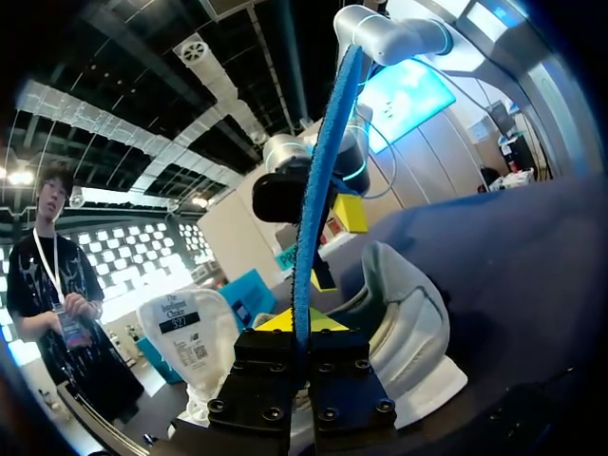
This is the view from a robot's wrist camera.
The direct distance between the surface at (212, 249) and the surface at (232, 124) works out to fifteen feet.
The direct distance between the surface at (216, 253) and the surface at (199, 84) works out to fourteen feet.
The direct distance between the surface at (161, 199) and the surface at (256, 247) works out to twenty feet.
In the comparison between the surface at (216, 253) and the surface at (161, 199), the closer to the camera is the surface at (216, 253).
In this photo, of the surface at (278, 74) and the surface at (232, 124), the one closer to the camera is the surface at (278, 74).
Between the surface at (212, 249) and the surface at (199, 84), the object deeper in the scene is the surface at (199, 84).
